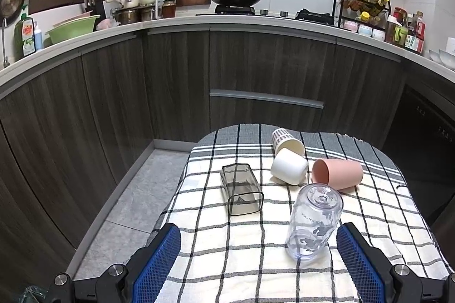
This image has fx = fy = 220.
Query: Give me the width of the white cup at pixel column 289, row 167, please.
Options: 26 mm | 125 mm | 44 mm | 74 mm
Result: 74 mm
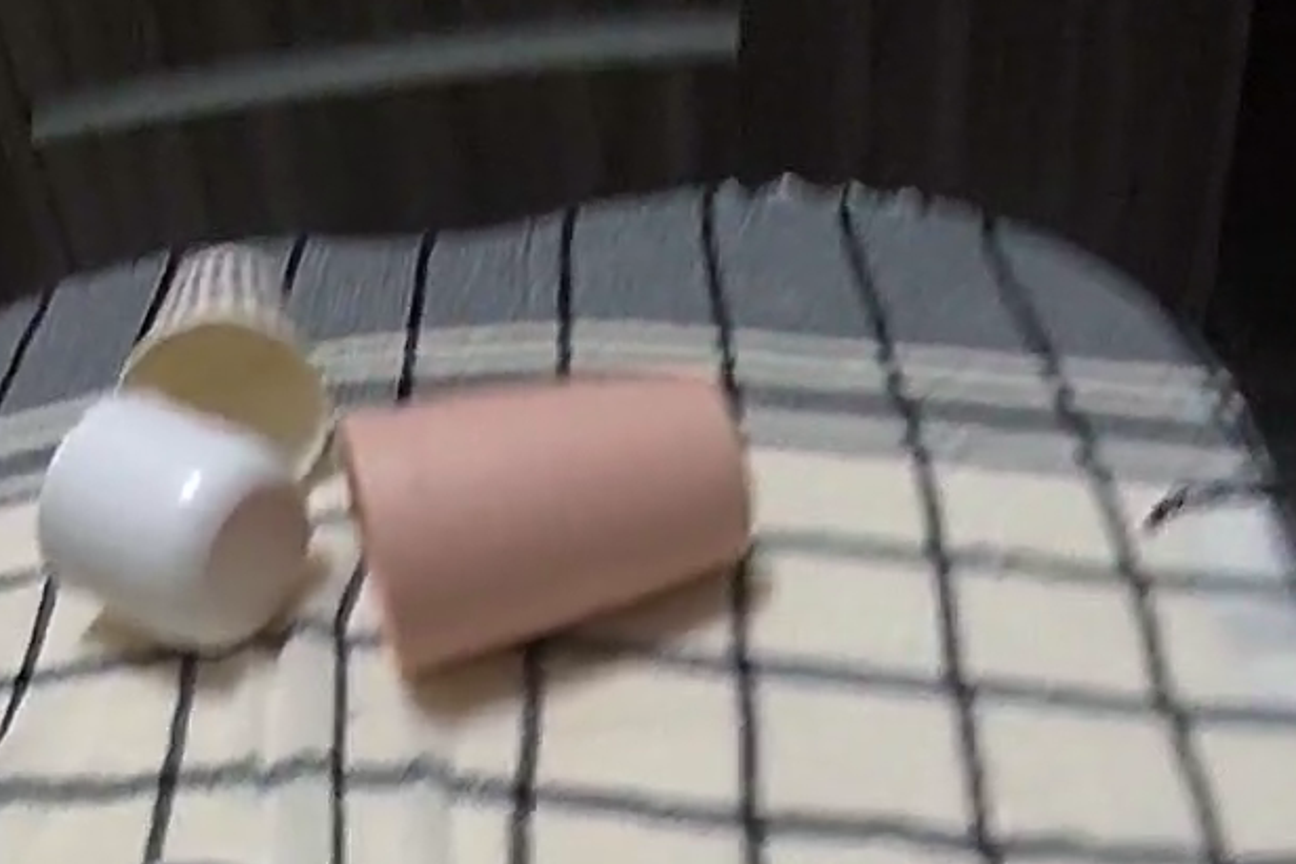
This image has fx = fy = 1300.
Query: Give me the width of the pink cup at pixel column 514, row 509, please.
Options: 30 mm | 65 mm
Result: 65 mm
